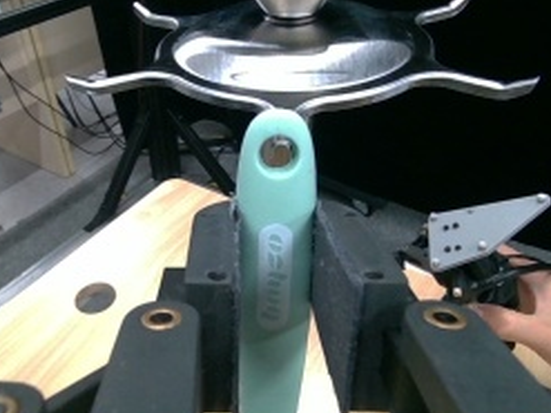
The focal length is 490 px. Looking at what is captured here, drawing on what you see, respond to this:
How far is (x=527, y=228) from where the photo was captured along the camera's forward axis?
5.072 ft

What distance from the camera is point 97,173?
175.5cm

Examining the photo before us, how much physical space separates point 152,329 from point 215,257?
0.02 m

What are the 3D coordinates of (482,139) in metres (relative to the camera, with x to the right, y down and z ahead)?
(0.577, -0.187, 1.425)

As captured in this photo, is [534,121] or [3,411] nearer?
[3,411]

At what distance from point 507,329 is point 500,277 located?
4.0 centimetres

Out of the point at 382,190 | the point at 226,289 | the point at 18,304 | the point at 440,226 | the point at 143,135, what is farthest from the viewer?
the point at 382,190

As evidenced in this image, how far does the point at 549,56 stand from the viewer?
1246mm

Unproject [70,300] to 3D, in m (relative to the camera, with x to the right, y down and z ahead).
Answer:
(-0.248, 0.113, 0.560)

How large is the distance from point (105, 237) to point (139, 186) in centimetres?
115.7

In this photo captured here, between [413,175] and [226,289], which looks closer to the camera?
[226,289]

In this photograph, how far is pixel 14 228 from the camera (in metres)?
1.50

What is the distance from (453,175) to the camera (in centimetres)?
152.3

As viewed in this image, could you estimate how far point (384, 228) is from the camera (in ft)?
5.21

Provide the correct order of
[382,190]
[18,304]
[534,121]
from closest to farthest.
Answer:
[18,304]
[534,121]
[382,190]

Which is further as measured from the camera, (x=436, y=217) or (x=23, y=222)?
(x=23, y=222)

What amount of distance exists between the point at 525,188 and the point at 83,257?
4.250 feet

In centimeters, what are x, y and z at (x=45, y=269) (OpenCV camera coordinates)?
(-68.3, 18.6, 137.3)

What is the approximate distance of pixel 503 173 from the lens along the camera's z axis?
1.46 metres

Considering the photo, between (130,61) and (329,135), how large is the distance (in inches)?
26.21

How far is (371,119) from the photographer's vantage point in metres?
1.51

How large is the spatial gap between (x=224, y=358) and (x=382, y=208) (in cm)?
162.9

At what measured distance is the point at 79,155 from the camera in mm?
1844
